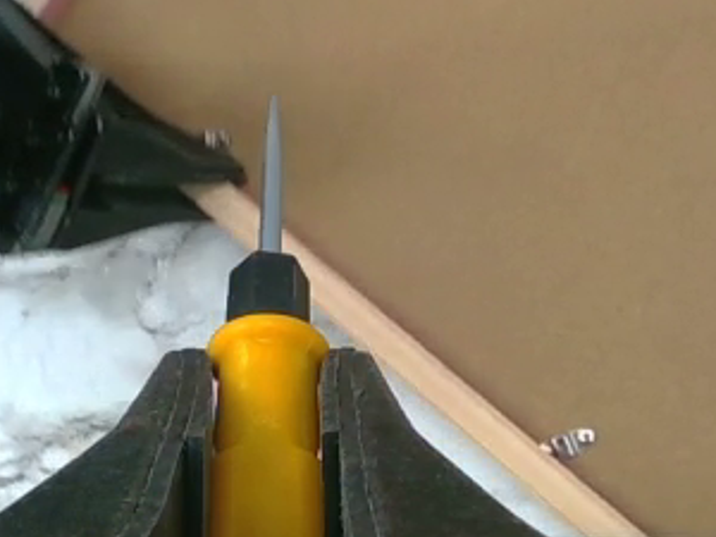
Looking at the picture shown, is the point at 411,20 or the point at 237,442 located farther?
the point at 411,20

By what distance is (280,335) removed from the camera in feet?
0.449

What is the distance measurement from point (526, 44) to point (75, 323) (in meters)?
0.245

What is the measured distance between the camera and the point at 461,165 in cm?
37.9

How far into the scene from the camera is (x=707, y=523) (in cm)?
32.9

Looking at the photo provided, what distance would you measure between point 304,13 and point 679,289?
0.196 meters

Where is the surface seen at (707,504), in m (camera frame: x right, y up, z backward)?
(0.121, -0.082, -0.330)

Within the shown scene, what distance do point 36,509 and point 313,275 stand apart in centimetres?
30.5

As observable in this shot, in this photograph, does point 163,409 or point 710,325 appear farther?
point 710,325

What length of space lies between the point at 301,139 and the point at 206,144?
0.041 metres

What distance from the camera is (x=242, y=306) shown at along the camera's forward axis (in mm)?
145

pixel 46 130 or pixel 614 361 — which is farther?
pixel 614 361

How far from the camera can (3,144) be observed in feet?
1.066

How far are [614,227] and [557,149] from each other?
3.8cm

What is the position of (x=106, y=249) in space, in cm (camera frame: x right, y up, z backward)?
(-12.2, 0.9, -44.7)

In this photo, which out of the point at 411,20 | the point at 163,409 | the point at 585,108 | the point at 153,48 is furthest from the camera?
the point at 153,48

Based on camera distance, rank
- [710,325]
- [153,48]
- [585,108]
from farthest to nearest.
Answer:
1. [153,48]
2. [585,108]
3. [710,325]

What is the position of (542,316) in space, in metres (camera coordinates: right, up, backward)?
(0.070, -0.018, -0.360)

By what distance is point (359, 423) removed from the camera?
4.33 inches

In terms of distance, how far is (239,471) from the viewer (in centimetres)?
11.9

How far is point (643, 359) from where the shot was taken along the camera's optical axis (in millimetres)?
346

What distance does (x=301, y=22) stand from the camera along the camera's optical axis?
0.409 metres

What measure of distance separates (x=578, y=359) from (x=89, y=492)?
0.941 ft
